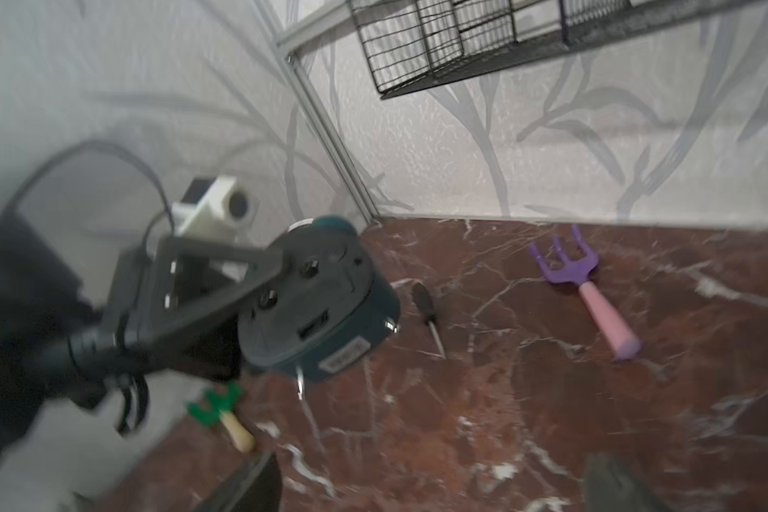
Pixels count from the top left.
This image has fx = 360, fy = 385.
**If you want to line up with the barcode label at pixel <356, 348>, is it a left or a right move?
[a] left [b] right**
[a] left

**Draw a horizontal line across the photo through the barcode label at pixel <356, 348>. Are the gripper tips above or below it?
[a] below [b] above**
[a] below

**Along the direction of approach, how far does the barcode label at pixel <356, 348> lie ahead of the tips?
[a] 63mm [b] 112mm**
[b] 112mm

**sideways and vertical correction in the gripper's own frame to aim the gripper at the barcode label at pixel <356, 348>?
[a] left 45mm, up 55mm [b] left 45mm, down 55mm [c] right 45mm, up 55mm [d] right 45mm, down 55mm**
[b] left 45mm, down 55mm

